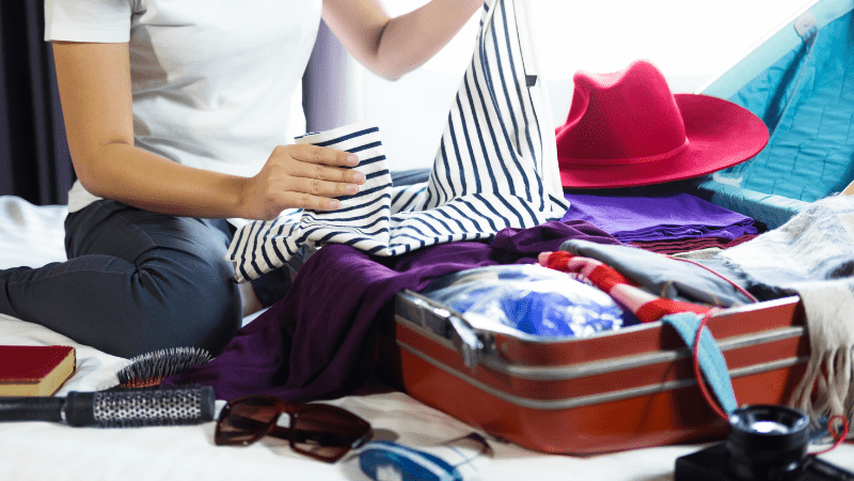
**Question:** For this photo, is the purple folded clothing at (658,217) or the sunglasses closer to the camera?
**Answer:** sunglasses

**Question:** Tell me how long the sunglasses is, end to end. Report lengths in cm. Leave out the unit.
**Answer:** 16

**Question:** the depth at the purple scarf in cm? Leave out the unit.
**Answer:** 131

**Question:** Could you estimate how far the red suitcase is from the camera in cm? Leave out the unit.
**Answer:** 115

**Question:** Where along the depth axis is the red fedora hat, counting from the camera in cm? Leave out the unit.
**Answer:** 188

